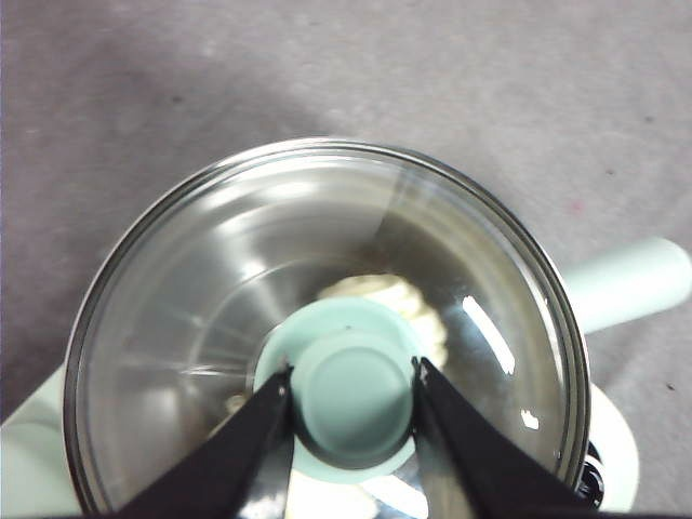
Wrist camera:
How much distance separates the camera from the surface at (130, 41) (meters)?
0.32
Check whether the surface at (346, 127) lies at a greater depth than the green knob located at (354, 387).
yes
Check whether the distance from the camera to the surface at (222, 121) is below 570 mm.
yes
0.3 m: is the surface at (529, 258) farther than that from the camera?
no
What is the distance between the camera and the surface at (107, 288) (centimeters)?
15
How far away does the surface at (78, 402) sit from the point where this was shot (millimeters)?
144
